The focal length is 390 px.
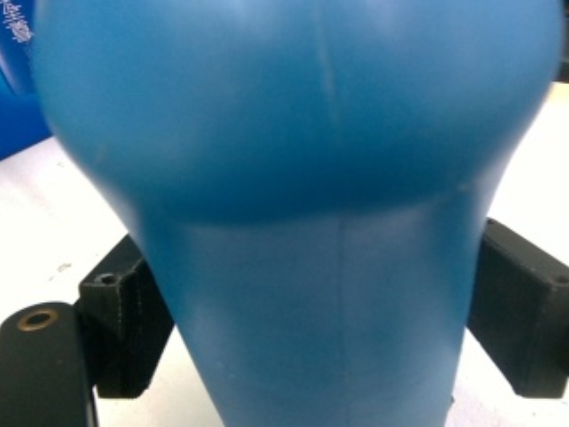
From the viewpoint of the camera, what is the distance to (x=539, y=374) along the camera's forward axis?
7.2 centimetres

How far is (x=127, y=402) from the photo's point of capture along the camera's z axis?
0.172m

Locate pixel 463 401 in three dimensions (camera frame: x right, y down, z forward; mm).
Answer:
(72, 76, 156)

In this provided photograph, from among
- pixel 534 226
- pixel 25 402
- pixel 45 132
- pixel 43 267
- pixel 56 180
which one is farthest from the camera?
pixel 45 132

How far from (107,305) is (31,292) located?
20.4 cm

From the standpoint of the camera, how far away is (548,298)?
68mm

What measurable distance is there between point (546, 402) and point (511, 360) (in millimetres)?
105

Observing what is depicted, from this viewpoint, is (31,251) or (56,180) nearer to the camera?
(31,251)

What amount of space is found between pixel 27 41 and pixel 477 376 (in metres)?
0.424

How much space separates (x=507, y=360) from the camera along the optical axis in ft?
0.257

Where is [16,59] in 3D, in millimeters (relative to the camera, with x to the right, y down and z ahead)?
(-241, -139, 341)

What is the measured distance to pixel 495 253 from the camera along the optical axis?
0.081 metres

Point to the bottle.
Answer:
(319,178)

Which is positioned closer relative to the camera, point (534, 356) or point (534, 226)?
point (534, 356)

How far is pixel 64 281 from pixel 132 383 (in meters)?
0.191

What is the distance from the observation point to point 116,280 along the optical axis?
0.071m

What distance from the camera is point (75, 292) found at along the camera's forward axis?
225 millimetres

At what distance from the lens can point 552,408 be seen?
149mm
